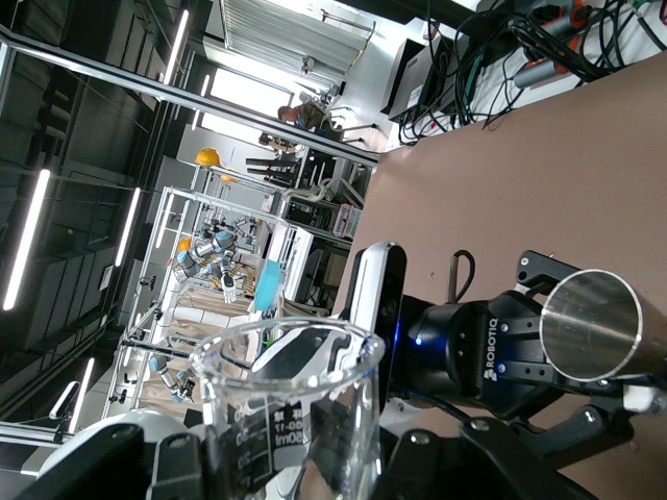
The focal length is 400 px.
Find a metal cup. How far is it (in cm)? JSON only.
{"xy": [600, 330], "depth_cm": 21.0}
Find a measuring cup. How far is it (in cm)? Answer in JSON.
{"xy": [290, 384], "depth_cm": 9.3}
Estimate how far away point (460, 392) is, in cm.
24.7
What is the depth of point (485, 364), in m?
0.250
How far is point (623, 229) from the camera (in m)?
0.425
